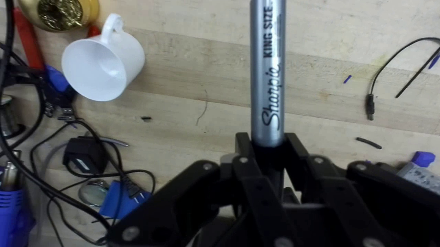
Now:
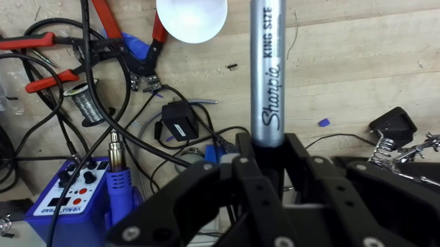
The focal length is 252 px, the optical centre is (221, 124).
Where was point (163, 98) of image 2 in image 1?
[77, 130]
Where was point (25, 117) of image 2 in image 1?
out of view
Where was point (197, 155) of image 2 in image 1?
[101, 188]
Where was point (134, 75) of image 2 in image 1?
[49, 103]
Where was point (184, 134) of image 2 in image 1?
[87, 168]
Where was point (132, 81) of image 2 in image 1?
[47, 108]
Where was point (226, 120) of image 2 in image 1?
[135, 162]
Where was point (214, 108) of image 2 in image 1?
[126, 149]
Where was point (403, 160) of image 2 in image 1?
hidden
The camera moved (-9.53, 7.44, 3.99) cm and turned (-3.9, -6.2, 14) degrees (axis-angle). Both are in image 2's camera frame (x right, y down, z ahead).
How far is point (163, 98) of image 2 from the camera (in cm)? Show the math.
Same point in image 1: (77, 130)
Lens distortion: small
Corrected for the turn = (77, 130) rotated by (3.9, 6.2, -14) degrees = (115, 143)
Parallax in x = 115 - 163 = -48 px
Pixels from centre = 115 - 221 = -106 px
Depth = (focal length × move right - pixels from centre × move ahead) / parallax = (252 × (-9.53) - (-106) × 3.99) / (-48) = (-2401.56 - (-422.94)) / (-48) = -1978.62 / (-48) = 41.2 cm
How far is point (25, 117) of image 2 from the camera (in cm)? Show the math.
Same point in image 1: out of view, so can't triangulate
Estimated depth ≈ 42.7 cm
